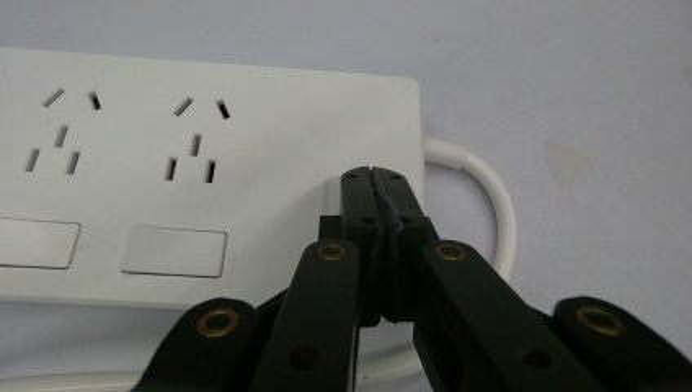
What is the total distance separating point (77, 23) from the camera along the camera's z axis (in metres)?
0.16

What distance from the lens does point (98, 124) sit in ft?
0.38

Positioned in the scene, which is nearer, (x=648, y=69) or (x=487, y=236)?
(x=487, y=236)

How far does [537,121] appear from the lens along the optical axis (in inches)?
6.11

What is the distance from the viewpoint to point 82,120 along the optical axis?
0.12m

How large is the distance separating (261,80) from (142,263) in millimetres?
71

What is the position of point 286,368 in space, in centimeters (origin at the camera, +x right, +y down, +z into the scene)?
(-0.8, 2.4, 4.8)

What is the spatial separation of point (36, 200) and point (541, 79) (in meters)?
0.20

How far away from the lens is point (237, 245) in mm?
107

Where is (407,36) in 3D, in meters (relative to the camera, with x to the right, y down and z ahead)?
(0.029, -0.075, 0.166)

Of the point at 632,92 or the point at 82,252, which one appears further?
the point at 632,92

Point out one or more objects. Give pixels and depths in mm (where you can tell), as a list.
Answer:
- white cord [501,203]
- power strip [203,164]: 114 mm

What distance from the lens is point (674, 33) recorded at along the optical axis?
0.18 m

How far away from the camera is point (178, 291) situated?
0.10 meters

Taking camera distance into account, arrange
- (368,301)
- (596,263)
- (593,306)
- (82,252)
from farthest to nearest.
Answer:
(596,263) > (82,252) > (368,301) > (593,306)

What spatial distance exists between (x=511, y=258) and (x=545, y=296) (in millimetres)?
20

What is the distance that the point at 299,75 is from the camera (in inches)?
5.00

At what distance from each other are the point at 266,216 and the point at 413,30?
11.8 cm
